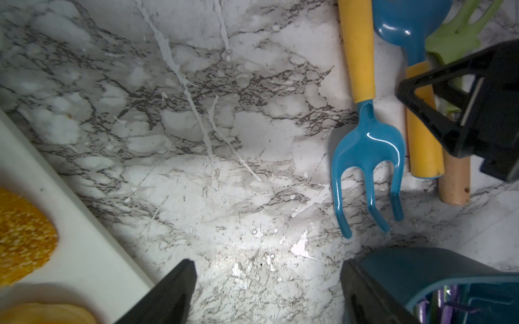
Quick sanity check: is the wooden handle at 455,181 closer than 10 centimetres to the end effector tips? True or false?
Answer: False
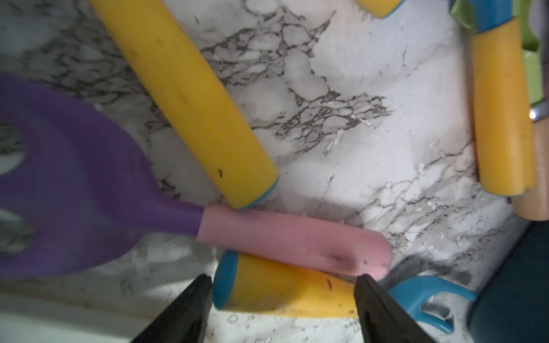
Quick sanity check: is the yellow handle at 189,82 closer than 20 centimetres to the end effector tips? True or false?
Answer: True
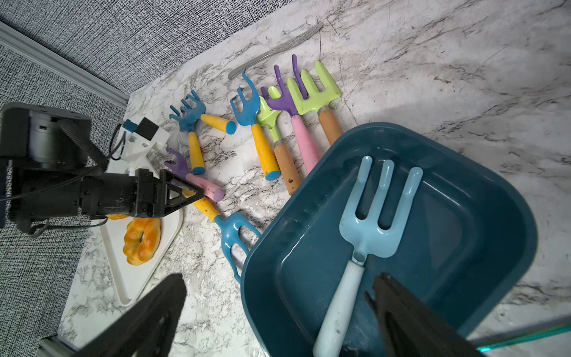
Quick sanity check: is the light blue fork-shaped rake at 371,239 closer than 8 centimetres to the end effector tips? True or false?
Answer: False
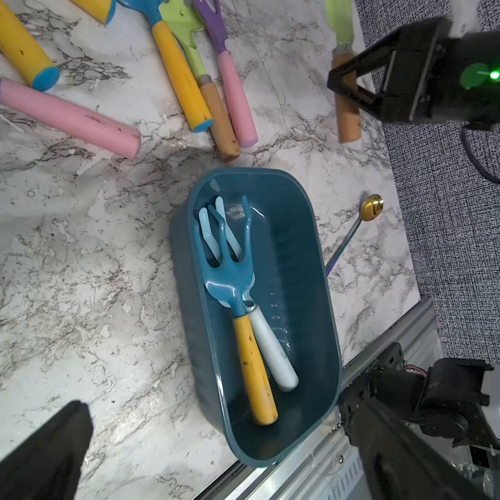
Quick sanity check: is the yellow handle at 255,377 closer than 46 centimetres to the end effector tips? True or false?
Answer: True
